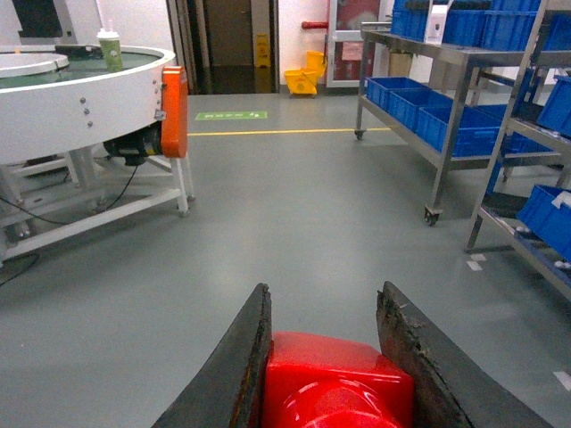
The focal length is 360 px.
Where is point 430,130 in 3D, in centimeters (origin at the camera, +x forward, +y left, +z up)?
(201.8, -78.8, 52.1)

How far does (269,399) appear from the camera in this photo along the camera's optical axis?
0.076 meters

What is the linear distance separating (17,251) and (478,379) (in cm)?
195.3

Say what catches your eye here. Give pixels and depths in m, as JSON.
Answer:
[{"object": "red block", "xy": [335, 379], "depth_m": 0.074}]

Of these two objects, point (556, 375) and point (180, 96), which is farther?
point (180, 96)

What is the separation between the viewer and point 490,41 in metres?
1.844

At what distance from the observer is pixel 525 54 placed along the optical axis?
1360mm

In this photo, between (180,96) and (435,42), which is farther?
(435,42)

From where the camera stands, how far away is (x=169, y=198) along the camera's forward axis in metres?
2.028

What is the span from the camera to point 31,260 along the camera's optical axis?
176.7 cm

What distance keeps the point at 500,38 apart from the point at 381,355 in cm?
217.7

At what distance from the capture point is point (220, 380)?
0.065 metres

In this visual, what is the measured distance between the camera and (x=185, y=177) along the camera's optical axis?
7.355 ft

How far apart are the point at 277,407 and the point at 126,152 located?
6.284 feet

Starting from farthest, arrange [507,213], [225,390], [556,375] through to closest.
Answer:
[507,213]
[556,375]
[225,390]

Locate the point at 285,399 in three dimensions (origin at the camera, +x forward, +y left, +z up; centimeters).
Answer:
(7.5, 0.1, -3.7)

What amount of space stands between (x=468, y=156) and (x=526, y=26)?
0.614 m

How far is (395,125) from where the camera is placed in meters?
2.415
